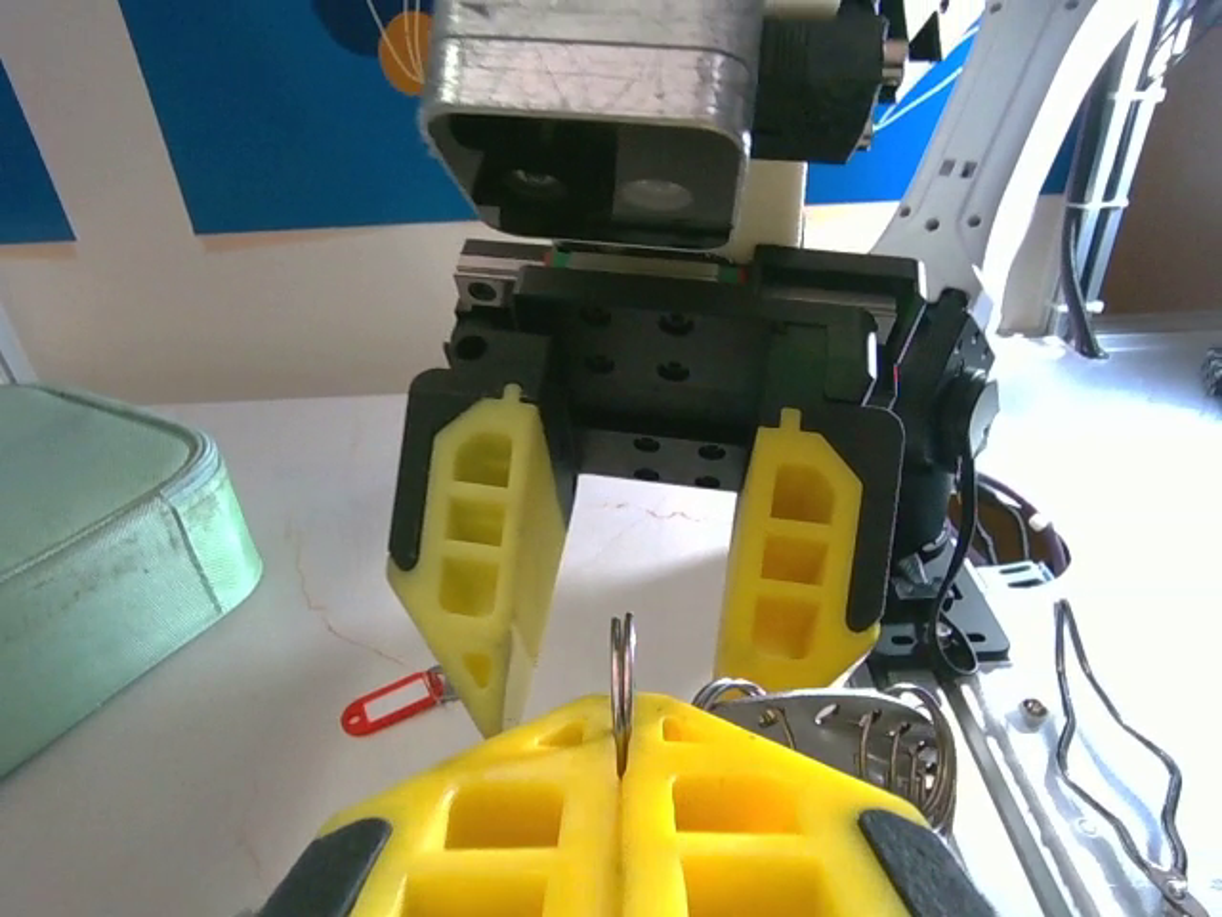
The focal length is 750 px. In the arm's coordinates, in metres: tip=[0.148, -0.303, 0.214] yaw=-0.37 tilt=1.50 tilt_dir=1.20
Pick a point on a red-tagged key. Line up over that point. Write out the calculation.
Red-tagged key: at (375, 711)
Where the gripper would land: (624, 737)
Error right in the picture ~ -0.131 m
Error up in the picture ~ 0.184 m
Picture right, in the arm's axes = (cos(yaw), sin(yaw)) = (cos(-0.37), sin(-0.37)) = (0.932, -0.362)
Picture up, in the arm's axes = (-sin(yaw), cos(yaw)) = (0.362, 0.932)
Move = error right * picture right + error up * picture up = -0.131 * (0.932, -0.362) + 0.184 * (0.362, 0.932) = (-0.055, 0.219) m
Target = tip + move = (0.148, -0.303) + (-0.055, 0.219) = (0.093, -0.084) m
Distance to move = sqrt((-0.055)**2 + 0.219**2) = 0.226 m
Lined up to begin with (within 0.02 m)? 0.226 >= 0.02, so no
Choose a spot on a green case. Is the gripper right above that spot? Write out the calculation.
Green case: at (128, 553)
Where the gripper would land: (624, 737)
Error right in the picture ~ -0.245 m
Error up in the picture ~ 0.223 m
Picture right, in the arm's axes = (cos(yaw), sin(yaw)) = (cos(-0.37), sin(-0.37)) = (0.932, -0.362)
Picture up, in the arm's axes = (-sin(yaw), cos(yaw)) = (0.362, 0.932)
Move = error right * picture right + error up * picture up = -0.245 * (0.932, -0.362) + 0.223 * (0.362, 0.932) = (-0.148, 0.297) m
Target = tip + move = (0.148, -0.303) + (-0.148, 0.297) = (0.000, -0.006) m
Distance to move = sqrt((-0.148)**2 + 0.297**2) = 0.332 m
Lined up (within 0.02 m)? 0.332 >= 0.02, so no
